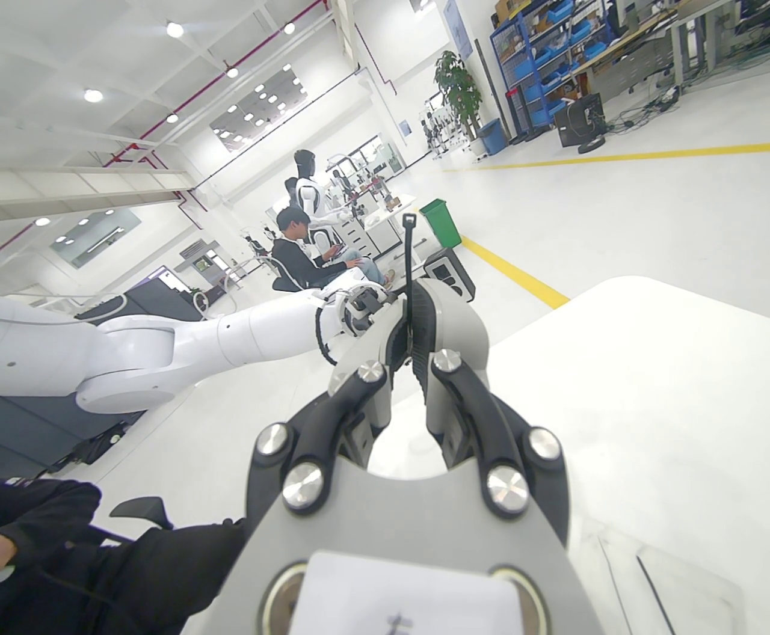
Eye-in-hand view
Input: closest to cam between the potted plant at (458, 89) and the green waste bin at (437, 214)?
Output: the green waste bin
